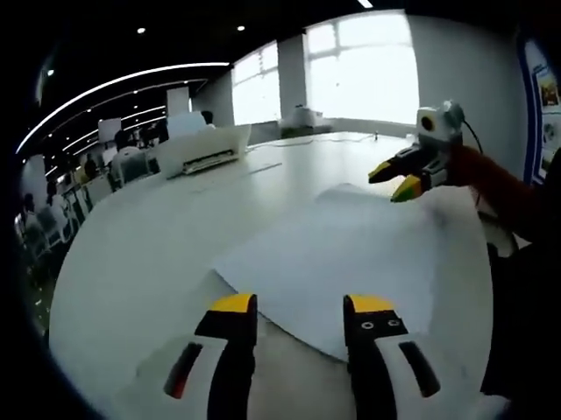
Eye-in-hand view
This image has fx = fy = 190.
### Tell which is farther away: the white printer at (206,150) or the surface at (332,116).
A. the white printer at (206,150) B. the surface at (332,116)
B. the surface at (332,116)

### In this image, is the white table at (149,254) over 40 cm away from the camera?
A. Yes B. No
B. No

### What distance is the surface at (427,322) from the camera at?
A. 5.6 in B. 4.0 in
B. 4.0 in

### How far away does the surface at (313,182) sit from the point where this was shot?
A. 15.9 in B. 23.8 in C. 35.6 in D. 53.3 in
A. 15.9 in

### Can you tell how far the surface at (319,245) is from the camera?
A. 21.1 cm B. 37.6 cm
A. 21.1 cm

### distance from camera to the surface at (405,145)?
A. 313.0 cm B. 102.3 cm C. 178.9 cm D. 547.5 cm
B. 102.3 cm

